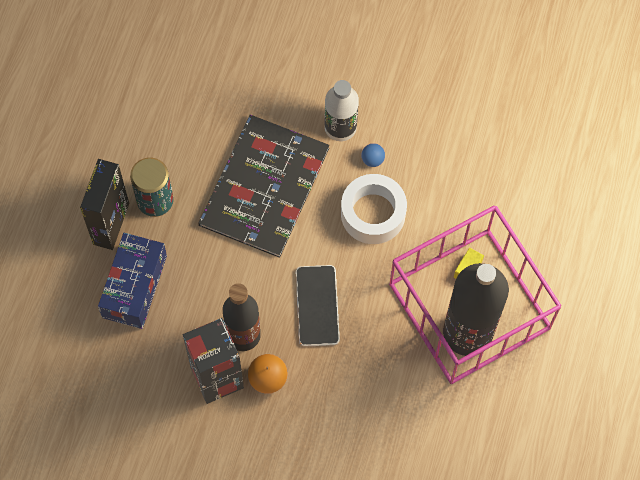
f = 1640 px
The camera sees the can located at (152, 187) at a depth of nine feet.
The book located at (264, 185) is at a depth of ten feet.
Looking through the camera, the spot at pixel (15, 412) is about nine feet away.
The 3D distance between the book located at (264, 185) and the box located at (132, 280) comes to one foot.
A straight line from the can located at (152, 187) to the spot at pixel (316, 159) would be one foot long.
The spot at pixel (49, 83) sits ten feet from the camera.
